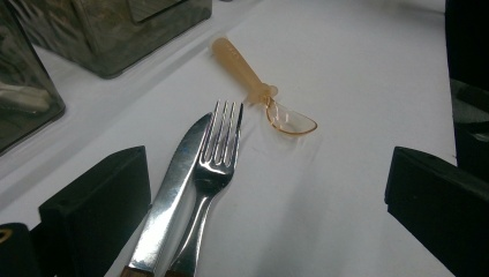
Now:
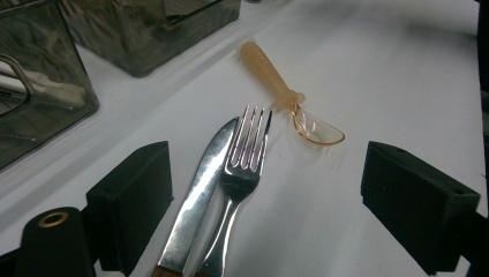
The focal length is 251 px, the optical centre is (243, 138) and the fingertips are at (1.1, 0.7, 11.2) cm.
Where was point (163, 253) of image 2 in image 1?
[133, 254]
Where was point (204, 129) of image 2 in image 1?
[176, 127]
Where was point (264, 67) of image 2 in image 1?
[236, 62]
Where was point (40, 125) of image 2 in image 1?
[2, 131]
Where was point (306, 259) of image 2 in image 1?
[282, 249]
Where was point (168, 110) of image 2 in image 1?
[139, 110]
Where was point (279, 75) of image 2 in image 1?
[251, 69]
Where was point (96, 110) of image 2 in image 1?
[62, 113]
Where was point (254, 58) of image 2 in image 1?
[226, 54]
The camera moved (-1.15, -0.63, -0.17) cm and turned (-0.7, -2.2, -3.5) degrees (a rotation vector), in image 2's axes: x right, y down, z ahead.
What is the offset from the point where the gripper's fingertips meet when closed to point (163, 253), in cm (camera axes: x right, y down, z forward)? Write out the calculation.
Match in image 1: (133, 254)
Lens distortion: small
With the camera's turn undone = (133, 254) rotated by (0.7, 2.2, 3.5) degrees = (138, 242)
Parallax in x = 138 − 163 = -25 px
Pixels from centre = 138 − 243 = -105 px
Depth = (focal length × move right − pixels from centre × move ahead) / parallax = (251 × (-1.15) − (-105) × (-0.17)) / (-25) = (-288.65 − 17.85) / (-25) = -306.5 / (-25) = 12.3 cm
Right of the camera = (x − centre x) × depth / focal length = (163 − 243) × 12.3 / 251 = -3.9 cm
Down from the camera = (y − centre y) × depth / focal length = (253 − 138) × 12.3 / 251 = 5.6 cm
Offset = (right, down, depth) − fingertips = (-3.9, 5.6, 12.3) − (1.1, 0.7, 11.2) = (-5.0, 4.9, 1.1) cm
Is that point where the fingertips would close? no
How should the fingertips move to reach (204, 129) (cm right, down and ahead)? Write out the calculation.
Match in image 1: (176, 127)
Lens distortion: small
With the camera's turn undone = (176, 127) rotated by (0.7, 2.2, 3.5) degrees = (187, 120)
Parallax in x = 187 − 204 = -17 px
Pixels from centre = 187 − 243 = -56 px
Depth = (focal length × move right − pixels from centre × move ahead) / parallax = (251 × (-1.15) − (-56) × (-0.17)) / (-17) = (-288.65 − 9.52) / (-17) = -298.17 / (-17) = 17.5 cm
Right of the camera = (x − centre x) × depth / focal length = (204 − 243) × 17.5 / 251 = -2.7 cm
Down from the camera = (y − centre y) × depth / focal length = (129 − 138) × 17.5 / 251 = -0.6 cm
Offset = (right, down, depth) − fingertips = (-2.7, -0.6, 17.5) − (1.1, 0.7, 11.2) = (-3.8, -1.3, 6.3) cm
Is that point where the fingertips would close? no
